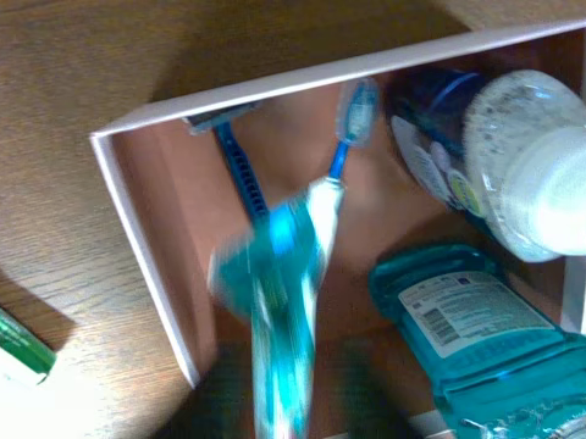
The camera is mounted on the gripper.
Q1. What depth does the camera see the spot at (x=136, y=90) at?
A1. Depth: 8.6 in.

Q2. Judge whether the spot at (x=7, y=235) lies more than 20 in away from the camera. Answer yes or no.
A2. no

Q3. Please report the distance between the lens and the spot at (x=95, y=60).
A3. Roughly 8.3 in.

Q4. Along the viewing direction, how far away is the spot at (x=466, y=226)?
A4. 10.8 in.

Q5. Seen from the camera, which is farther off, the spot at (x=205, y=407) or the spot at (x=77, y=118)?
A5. The spot at (x=77, y=118), it's more distant.

